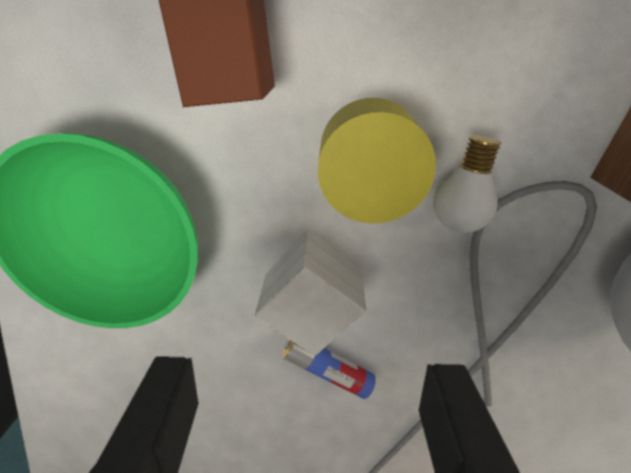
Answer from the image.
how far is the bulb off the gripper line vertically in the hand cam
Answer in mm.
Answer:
Up 31 mm.
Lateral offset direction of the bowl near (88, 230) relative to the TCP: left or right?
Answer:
Left.
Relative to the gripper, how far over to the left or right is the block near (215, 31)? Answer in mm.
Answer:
Left 30 mm.
